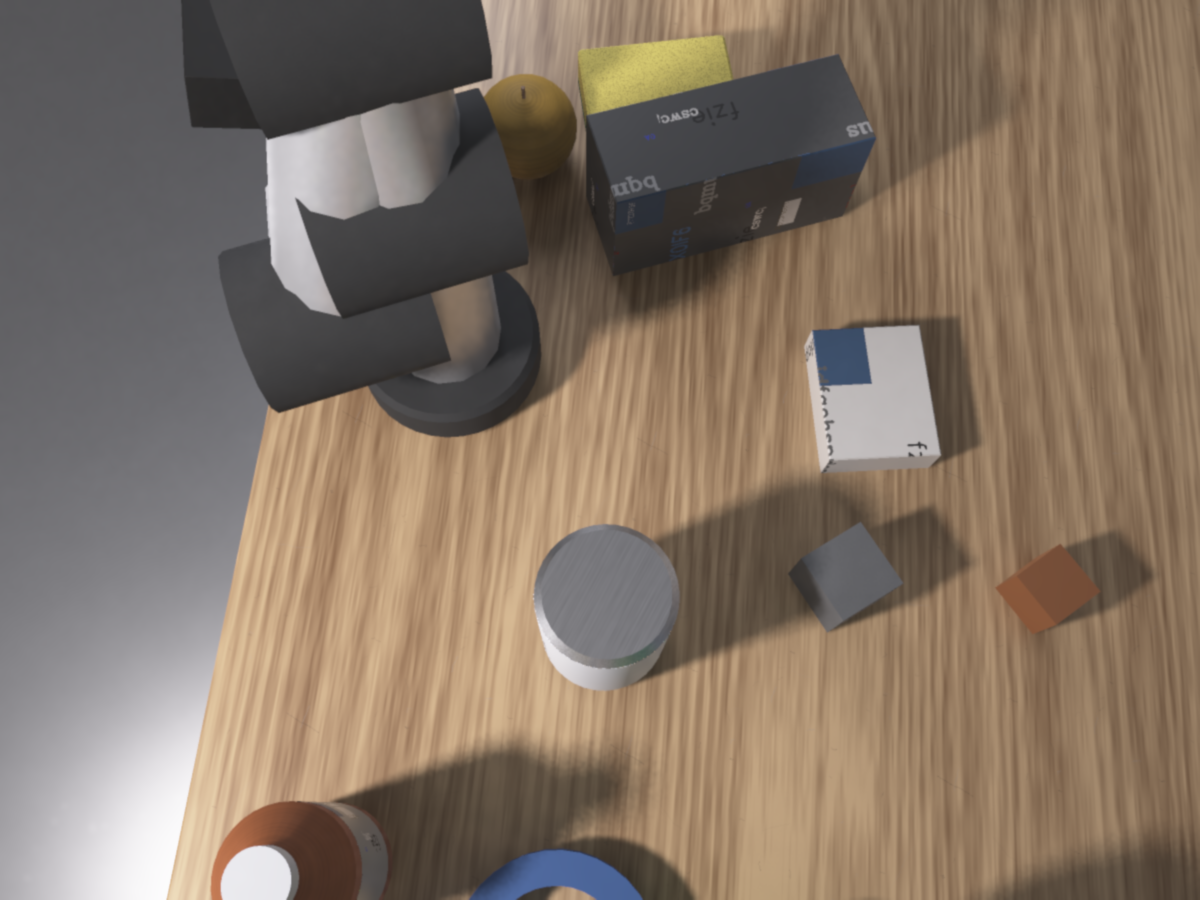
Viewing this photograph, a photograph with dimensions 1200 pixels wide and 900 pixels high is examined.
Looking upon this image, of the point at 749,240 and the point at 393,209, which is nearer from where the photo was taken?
the point at 393,209

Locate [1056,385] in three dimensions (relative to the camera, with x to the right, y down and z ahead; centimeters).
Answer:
(29.8, -4.2, 69.2)

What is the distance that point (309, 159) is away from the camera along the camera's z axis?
45.0 centimetres

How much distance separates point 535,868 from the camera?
57.1cm

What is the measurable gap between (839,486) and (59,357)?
124.4 centimetres

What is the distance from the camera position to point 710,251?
0.721m

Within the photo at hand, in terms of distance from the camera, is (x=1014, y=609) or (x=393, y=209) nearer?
(x=393, y=209)

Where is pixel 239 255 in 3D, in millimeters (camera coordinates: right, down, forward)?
(-180, -97, 530)

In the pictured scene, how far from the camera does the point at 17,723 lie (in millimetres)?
1335

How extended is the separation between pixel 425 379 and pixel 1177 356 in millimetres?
491

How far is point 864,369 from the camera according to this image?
66.5cm

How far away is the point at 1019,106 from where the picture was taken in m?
0.762

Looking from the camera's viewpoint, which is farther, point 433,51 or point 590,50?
point 590,50

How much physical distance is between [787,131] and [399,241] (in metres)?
0.279

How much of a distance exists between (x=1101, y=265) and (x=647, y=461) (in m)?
0.342

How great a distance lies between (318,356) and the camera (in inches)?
20.76

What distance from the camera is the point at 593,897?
22.31 inches
